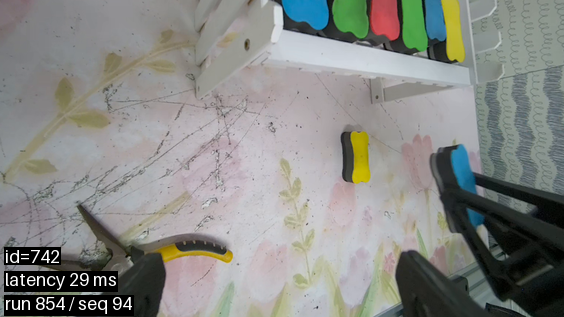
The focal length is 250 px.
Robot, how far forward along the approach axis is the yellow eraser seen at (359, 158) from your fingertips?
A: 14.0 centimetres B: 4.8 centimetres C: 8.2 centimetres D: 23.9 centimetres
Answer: D: 23.9 centimetres
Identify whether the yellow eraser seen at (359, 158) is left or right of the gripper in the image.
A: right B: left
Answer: A: right
